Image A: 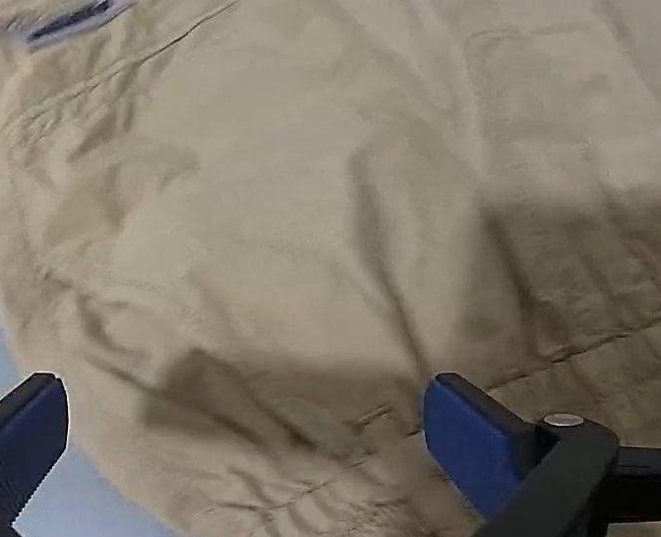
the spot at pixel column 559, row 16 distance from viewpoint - 11.5 inches
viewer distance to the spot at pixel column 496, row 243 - 9.4 inches
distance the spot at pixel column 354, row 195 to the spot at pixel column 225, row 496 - 4.7 inches
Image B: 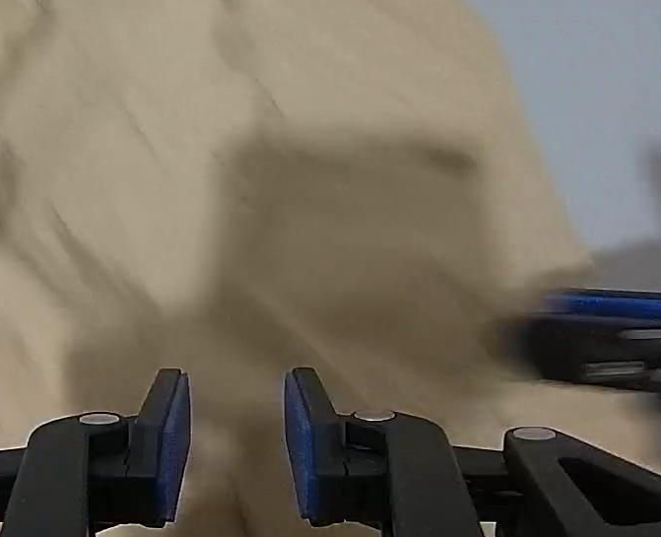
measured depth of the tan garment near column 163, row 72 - 10.8 inches
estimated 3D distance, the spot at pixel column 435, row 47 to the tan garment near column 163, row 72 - 5.3 inches
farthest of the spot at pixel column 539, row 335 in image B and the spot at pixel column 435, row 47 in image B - The spot at pixel column 435, row 47 in image B
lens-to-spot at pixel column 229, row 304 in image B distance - 9.3 inches
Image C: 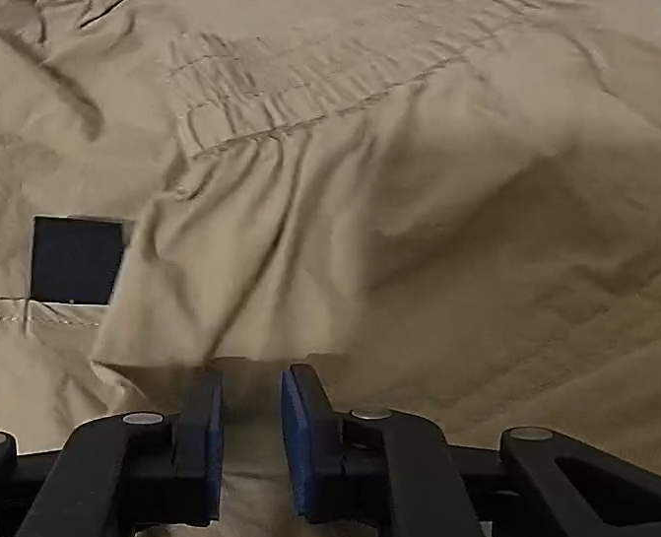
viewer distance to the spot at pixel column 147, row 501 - 3.6 inches
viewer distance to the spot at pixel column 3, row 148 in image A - 11.2 inches
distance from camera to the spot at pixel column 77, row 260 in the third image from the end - 10.0 inches
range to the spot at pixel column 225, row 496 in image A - 7.7 inches
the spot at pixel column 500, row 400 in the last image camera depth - 6.6 inches
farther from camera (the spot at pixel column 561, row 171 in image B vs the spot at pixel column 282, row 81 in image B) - The spot at pixel column 561, row 171 in image B
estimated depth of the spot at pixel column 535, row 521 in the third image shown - 3.2 inches
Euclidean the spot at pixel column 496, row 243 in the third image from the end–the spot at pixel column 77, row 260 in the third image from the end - 5.9 inches
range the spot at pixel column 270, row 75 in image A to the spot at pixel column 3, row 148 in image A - 5.0 inches
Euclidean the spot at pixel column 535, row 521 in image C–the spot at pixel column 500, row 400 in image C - 3.4 inches
